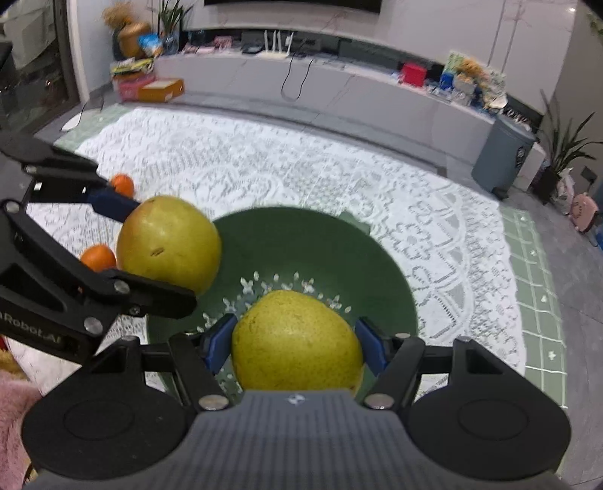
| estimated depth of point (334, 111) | 153.6 centimeters |
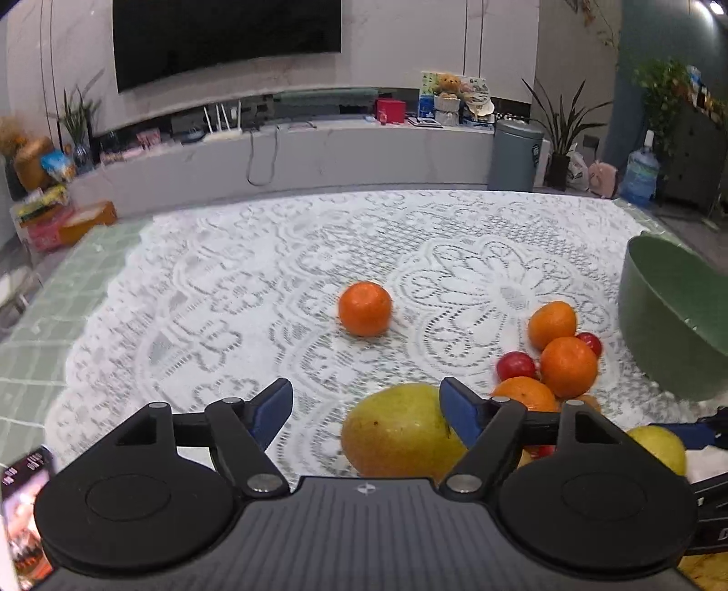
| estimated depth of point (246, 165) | 148.3 centimeters |
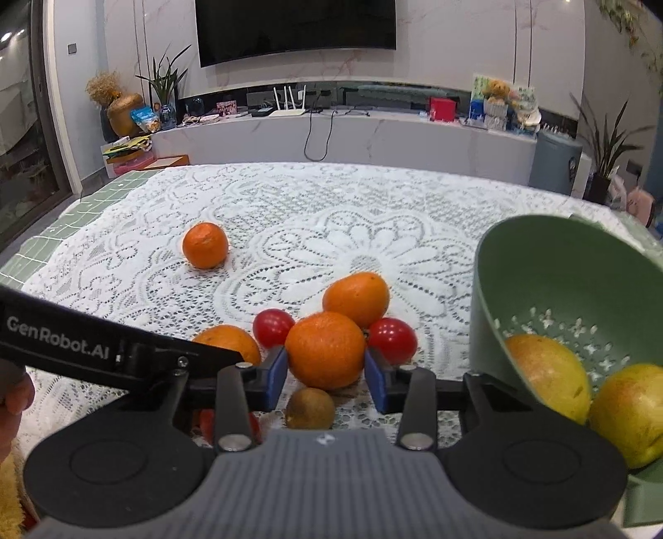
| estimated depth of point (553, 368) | 11.1 centimeters |
